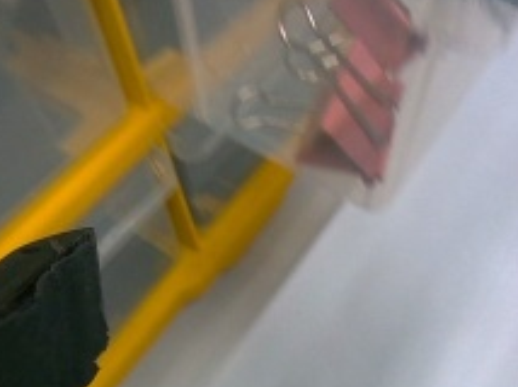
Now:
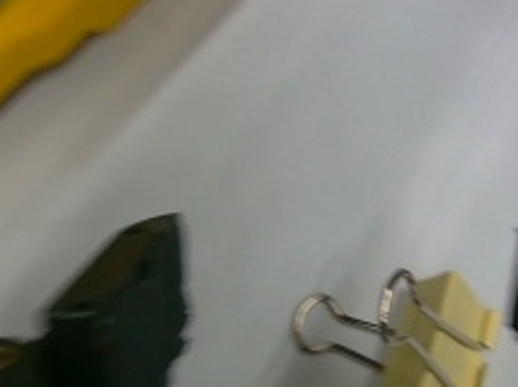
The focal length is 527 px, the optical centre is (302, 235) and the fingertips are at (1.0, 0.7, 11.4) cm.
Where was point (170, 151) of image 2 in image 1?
[274, 355]
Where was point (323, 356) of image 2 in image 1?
out of view
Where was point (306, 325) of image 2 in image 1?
out of view
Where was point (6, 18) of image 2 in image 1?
[173, 277]
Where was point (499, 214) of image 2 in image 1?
out of view
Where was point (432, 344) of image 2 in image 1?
out of view
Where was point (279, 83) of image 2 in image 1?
[344, 301]
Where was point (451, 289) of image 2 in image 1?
out of view
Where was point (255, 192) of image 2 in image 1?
[331, 385]
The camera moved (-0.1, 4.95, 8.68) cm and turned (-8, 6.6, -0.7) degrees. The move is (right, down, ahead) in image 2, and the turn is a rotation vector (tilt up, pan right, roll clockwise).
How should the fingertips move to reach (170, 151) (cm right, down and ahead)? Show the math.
Same point in image 1: (274, 355)
Lens distortion: small
Without the rotation = (274, 355) rotated by (8, -6.6, 0.7) degrees = (213, 280)
Parallax in y = 280 - 151 = 129 px
Pixels from centre = 280 - 235 = 45 px
Depth = (focal length × move down - pixels from centre × move ahead) / parallax = (527 × 4.95 - 45 × 8.68) / 129 = (2608.65 - 390.6) / 129 = 2218.05 / 129 = 17.2 cm
Right of the camera = (x - centre x) × depth / focal length = (170 - 302) × 17.2 / 527 = -4.3 cm
Down from the camera = (y - centre y) × depth / focal length = (151 - 235) × 17.2 / 527 = -2.7 cm
Offset = (right, down, depth) - fingertips = (-4.3, -2.7, 17.2) - (1.0, 0.7, 11.4) = (-5.3, -3.4, 5.8) cm
Between the fingers? no
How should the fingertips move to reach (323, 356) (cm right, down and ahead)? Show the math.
Same point in image 1: out of view, so can't triangulate
Depth by eye ≈ 15.0 cm
Right of the camera = (x - centre x) × depth / focal length = (323 - 302) × 15.0 / 527 = 0.6 cm
Down from the camera = (y - centre y) × depth / focal length = (356 - 235) × 15.0 / 527 = 3.4 cm
Offset = (right, down, depth) - fingertips = (0.6, 3.4, 15.0) - (1.0, 0.7, 11.4) = (-0.4, 2.7, 3.6) cm
Between the fingers? no
